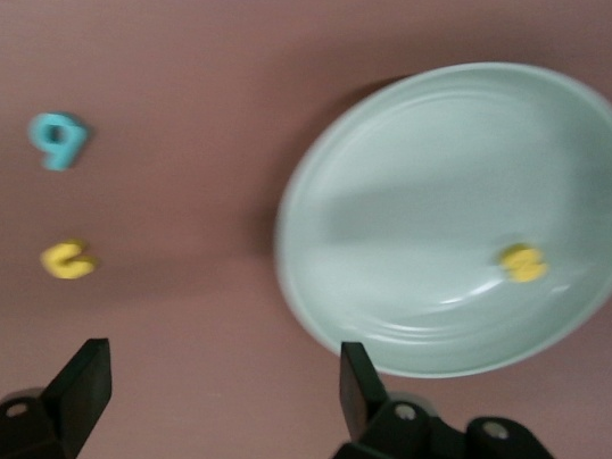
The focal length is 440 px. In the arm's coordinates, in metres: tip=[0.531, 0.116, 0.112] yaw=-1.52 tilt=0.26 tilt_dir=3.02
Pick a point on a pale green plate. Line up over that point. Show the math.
Pale green plate: at (463, 164)
Going straight down, the gripper lands at: (246, 222)
Error right in the image ≈ 0.126 m
Error up in the image ≈ 0.040 m
Image right, in the arm's axes = (cos(yaw), sin(yaw)) = (cos(-1.52), sin(-1.52)) = (0.051, -0.999)
Image up, in the arm's axes = (-sin(yaw), cos(yaw)) = (0.999, 0.051)
Move = error right × image right + error up × image up = 0.126 × (0.051, -0.999) + 0.040 × (0.999, 0.051) = (0.046, -0.124) m
Target = tip + move = (0.531, 0.116) + (0.046, -0.124) = (0.577, -0.008) m
Distance to move = √(0.046² + (-0.124)²) = 0.132 m
Lined up already (within 0.02 m)? 0.132 ≥ 0.02, so no
